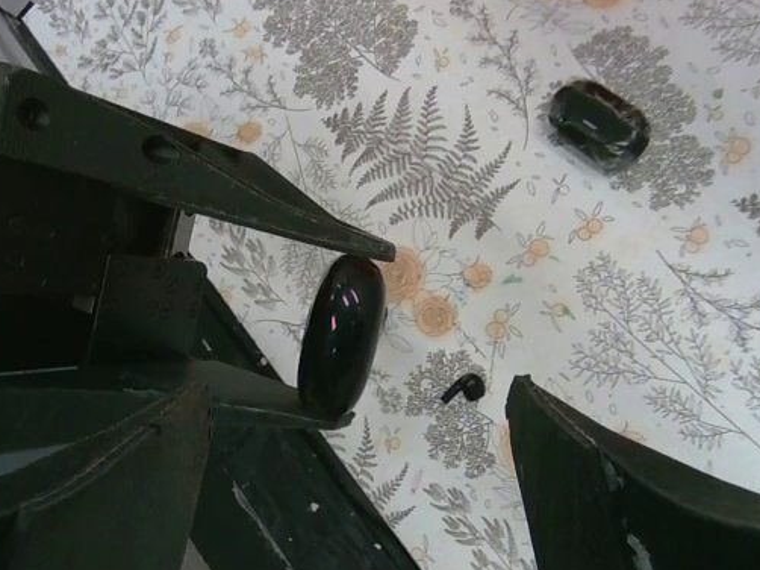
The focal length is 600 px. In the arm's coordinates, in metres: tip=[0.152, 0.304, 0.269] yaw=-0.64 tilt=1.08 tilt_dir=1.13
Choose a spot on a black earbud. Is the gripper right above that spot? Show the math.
Black earbud: pixel (471, 385)
Spot straight below the gripper: (497, 410)
Offset right in the image ≈ -0.015 m
Offset up in the image ≈ 0.015 m
Image right, in the arm's axes = (cos(yaw), sin(yaw)) = (cos(-0.64), sin(-0.64)) = (0.802, -0.597)
Image up, in the arm's axes = (-sin(yaw), cos(yaw)) = (0.597, 0.802)
Move = offset right × image right + offset up × image up = -0.015 × (0.802, -0.597) + 0.015 × (0.597, 0.802) = (-0.003, 0.021) m
Target = tip + move = (0.152, 0.304) + (-0.003, 0.021) = (0.149, 0.325) m
Length of the move = √((-0.003)² + 0.021²) = 0.021 m
Lined up (within 0.02 m)? 0.021 ≥ 0.02, so no
